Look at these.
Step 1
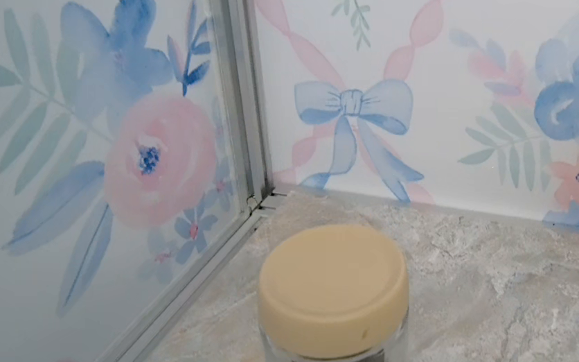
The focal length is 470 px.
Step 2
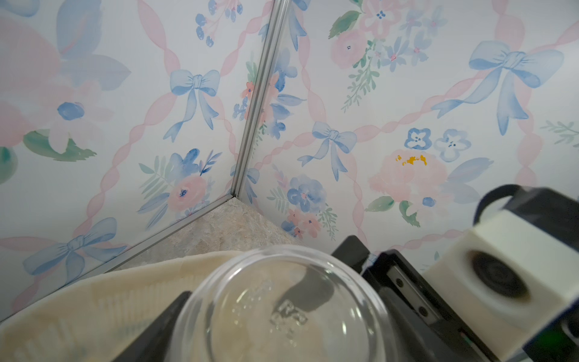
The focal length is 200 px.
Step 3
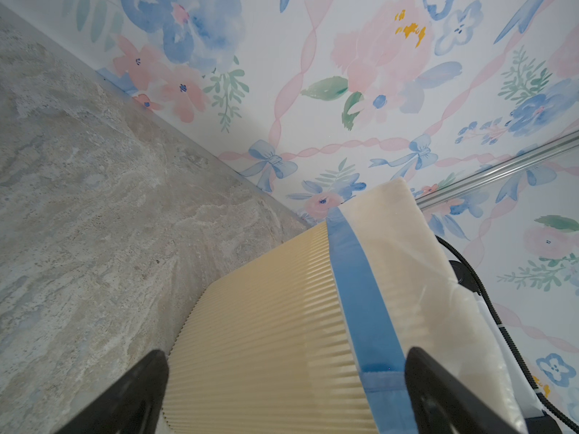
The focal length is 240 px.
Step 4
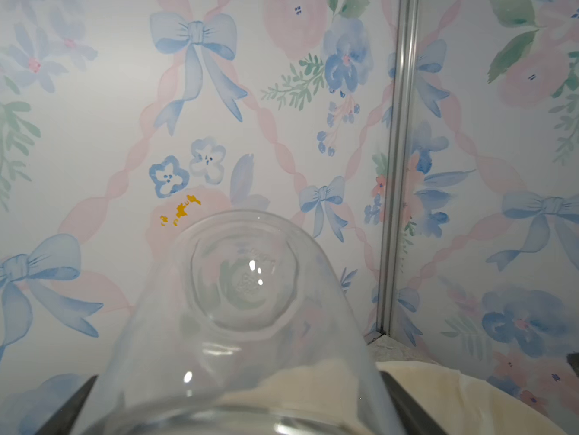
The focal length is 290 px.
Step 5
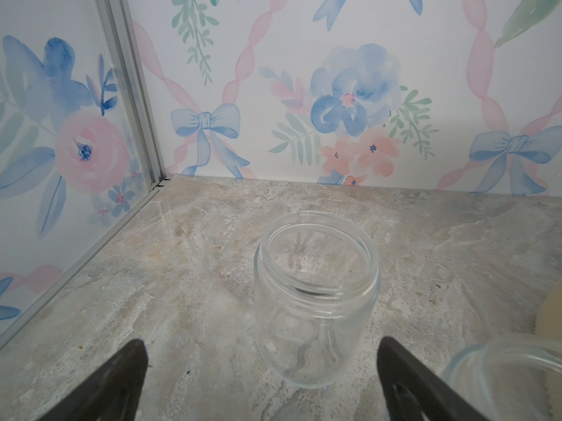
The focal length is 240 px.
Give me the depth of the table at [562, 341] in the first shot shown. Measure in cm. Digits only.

32.3

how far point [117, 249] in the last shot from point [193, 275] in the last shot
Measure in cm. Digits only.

11.9

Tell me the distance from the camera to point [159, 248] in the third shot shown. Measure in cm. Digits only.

32.4

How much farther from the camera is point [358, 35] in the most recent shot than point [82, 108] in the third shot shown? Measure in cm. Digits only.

8.4

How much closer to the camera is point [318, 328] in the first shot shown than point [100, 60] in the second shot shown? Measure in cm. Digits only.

8.0

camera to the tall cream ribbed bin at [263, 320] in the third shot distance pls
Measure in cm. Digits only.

21.9

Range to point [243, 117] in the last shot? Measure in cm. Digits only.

45.9

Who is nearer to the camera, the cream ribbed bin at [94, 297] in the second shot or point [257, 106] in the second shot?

cream ribbed bin at [94, 297] in the second shot

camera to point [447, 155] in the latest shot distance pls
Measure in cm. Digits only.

47.1

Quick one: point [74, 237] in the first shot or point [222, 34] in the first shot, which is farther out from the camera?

point [222, 34] in the first shot

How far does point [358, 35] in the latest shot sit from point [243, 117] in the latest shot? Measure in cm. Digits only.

22.6

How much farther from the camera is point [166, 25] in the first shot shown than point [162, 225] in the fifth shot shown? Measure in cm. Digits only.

13.8

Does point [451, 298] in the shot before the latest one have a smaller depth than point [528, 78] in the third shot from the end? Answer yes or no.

No.

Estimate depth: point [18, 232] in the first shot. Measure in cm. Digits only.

38.2

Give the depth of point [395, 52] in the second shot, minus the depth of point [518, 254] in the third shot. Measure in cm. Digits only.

-18.0

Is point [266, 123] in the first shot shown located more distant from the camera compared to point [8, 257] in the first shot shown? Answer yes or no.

Yes.

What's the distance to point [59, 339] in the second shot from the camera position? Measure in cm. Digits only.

16.2

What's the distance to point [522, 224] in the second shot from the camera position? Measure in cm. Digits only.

7.7

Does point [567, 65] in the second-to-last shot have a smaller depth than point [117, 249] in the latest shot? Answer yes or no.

No.

